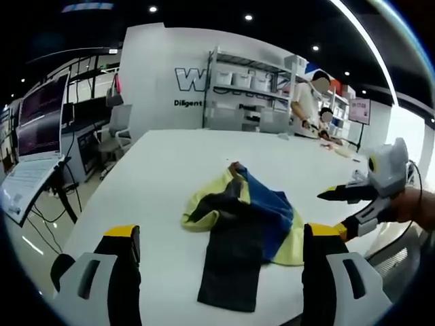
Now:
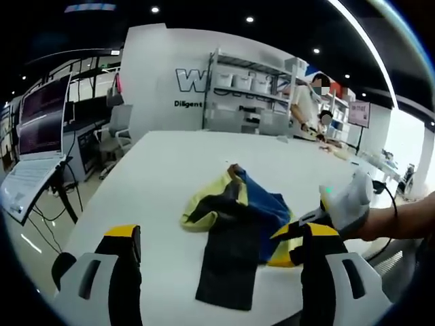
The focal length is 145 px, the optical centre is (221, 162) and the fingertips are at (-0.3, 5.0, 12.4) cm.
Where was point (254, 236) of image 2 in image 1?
[257, 235]
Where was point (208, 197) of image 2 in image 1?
[209, 196]
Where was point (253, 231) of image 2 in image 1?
[255, 230]
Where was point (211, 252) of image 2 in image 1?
[213, 252]
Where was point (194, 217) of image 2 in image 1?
[195, 217]
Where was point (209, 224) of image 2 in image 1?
[211, 223]
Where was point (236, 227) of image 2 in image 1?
[238, 226]
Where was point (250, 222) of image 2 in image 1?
[252, 221]
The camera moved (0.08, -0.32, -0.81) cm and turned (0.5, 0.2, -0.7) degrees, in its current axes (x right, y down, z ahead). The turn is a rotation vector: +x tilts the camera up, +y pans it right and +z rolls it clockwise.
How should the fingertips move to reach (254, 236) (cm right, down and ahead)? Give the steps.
Same point in image 1: (257, 235)
Lens distortion: too large to triangulate
Depth ≈ 25.7 cm
Right of the camera ≈ 6.7 cm
Down from the camera ≈ 14.8 cm
Offset = (right, down, depth) - fingertips = (6.7, 14.8, 25.7) - (-0.3, 5.0, 12.4) = (7.0, 9.8, 13.3) cm
Between the fingers? no
